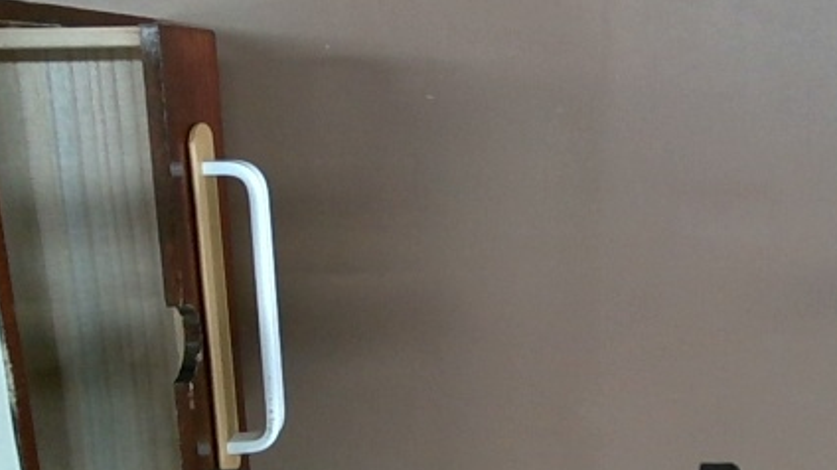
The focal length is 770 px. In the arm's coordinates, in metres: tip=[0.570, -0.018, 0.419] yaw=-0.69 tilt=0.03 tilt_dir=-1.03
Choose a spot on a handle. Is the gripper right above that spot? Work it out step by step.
Handle: pixel (265, 305)
Where the gripper would land: (488, 167)
Gap right in the image ≈ -0.124 m
Gap up in the image ≈ -0.053 m
Image right, in the arm's axes = (cos(yaw), sin(yaw)) = (cos(-0.69), sin(-0.69)) = (0.771, -0.637)
Image up, in the arm's axes = (-sin(yaw), cos(yaw)) = (0.637, 0.771)
Move = gap right × image right + gap up × image up = -0.124 × (0.771, -0.637) + (-0.053) × (0.637, 0.771) = (-0.129, 0.038) m
Target = tip + move = (0.570, -0.018) + (-0.129, 0.038) = (0.441, 0.020) m
Length of the move = √((-0.129)² + 0.038²) = 0.134 m
Lined up (within 0.02 m)? 0.134 ≥ 0.02, so no
